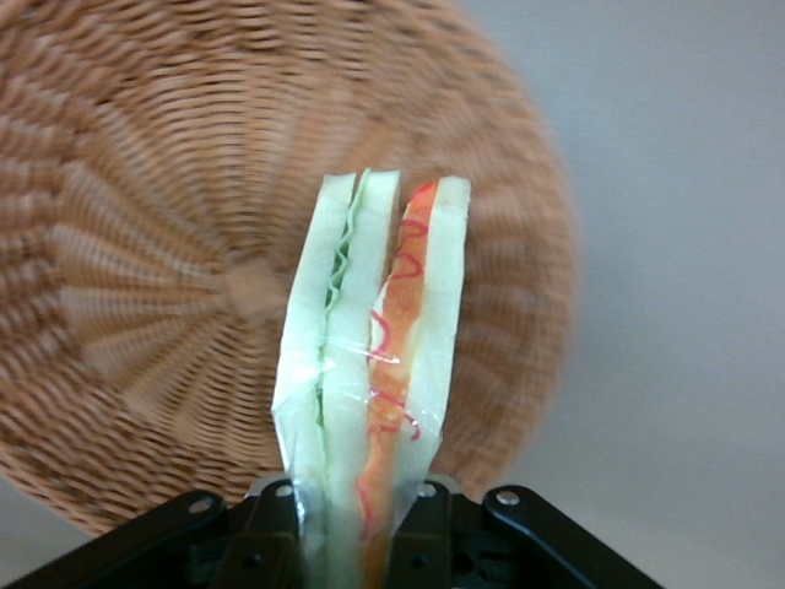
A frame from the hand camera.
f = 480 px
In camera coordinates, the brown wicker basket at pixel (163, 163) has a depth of 23 cm.
